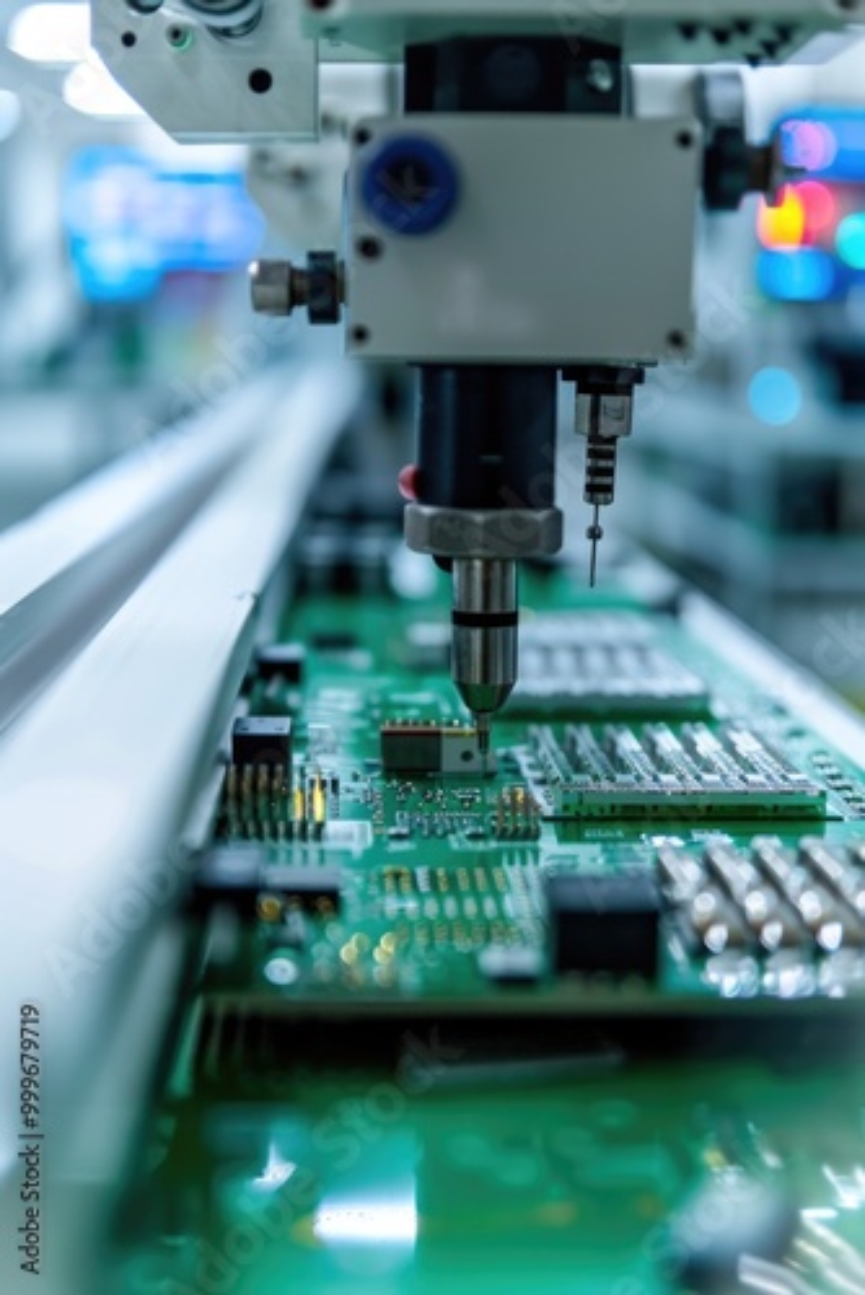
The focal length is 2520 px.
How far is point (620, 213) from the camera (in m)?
0.522
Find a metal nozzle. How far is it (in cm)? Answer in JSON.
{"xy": [602, 454], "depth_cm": 58.9}
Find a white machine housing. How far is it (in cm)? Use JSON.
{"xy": [532, 244], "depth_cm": 52.1}
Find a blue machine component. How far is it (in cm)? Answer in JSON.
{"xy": [410, 185], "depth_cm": 51.9}
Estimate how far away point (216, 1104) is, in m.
0.502
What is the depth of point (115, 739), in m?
0.555
